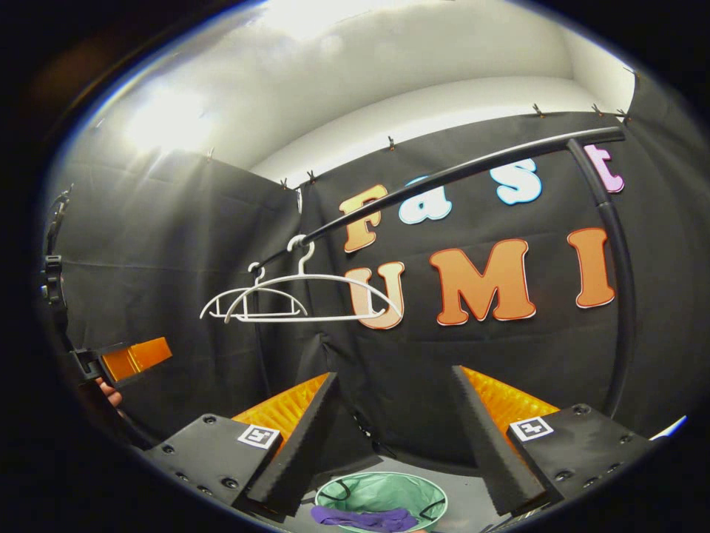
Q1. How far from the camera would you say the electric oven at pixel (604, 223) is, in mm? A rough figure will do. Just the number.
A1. not in this picture

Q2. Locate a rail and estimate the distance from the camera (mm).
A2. (445, 174), 266 mm

